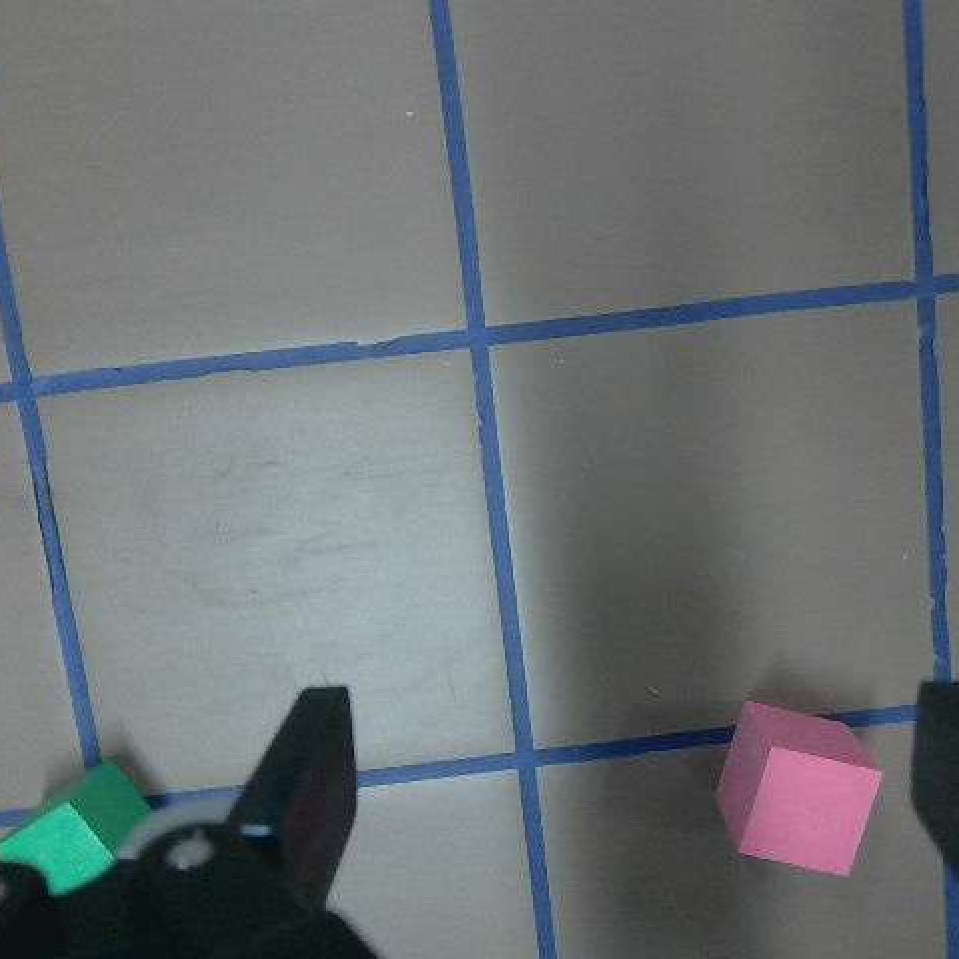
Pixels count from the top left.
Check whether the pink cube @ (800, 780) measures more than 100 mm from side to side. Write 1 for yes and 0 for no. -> 0
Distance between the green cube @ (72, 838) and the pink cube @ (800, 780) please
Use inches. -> about 14.6 in
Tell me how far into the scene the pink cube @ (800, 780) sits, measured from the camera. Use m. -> about 0.473 m
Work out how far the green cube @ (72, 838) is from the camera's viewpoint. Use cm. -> about 47.3 cm
